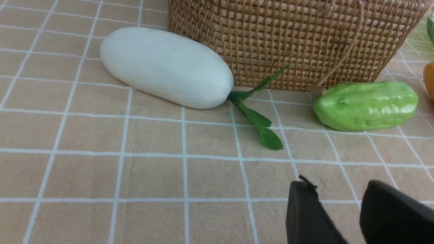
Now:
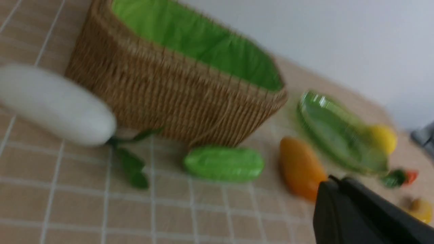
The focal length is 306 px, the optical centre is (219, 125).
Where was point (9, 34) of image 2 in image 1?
[103, 16]
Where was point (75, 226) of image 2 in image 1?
[219, 195]
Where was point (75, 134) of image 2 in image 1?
[194, 95]
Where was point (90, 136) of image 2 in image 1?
[210, 94]
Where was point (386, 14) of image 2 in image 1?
out of view
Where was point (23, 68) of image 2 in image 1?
[126, 38]
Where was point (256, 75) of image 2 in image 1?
out of view
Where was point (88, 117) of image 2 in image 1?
[203, 72]
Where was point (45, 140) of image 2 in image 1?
[163, 110]
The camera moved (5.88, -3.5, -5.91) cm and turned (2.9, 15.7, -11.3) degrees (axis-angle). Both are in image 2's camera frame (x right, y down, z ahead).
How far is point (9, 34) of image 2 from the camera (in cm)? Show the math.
Match in image 1: (103, 16)
Lens distortion: small
With the camera's turn undone = (103, 16) rotated by (-2.9, -15.7, 11.3) degrees = (25, -13)
Parallax in y = -13 − 34 = -47 px
Pixels from centre = -13 − 125 = -138 px
Depth = (focal length × move down − pixels from centre × move ahead) ÷ parallax = (306 × (-3.5) − (-138) × (-5.91)) ÷ (-47) = (-1071 − 815.58) ÷ (-47) = -1886.58 ÷ (-47) = 40.1 cm
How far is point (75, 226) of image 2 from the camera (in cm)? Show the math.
Match in image 1: (219, 195)
Lens distortion: small
With the camera's turn undone = (219, 195) rotated by (-2.9, -15.7, 11.3) degrees = (116, 205)
Parallax in x = 116 − 75 = 41 px
Pixels from centre = 116 − 219 = -103 px
Depth = (focal length × move right − pixels from centre × move ahead) ÷ parallax = (306 × 5.88 − (-103) × (-5.91)) ÷ 41 = (1799.28 − 608.73) ÷ 41 = 1190.55 ÷ 41 = 29.0 cm
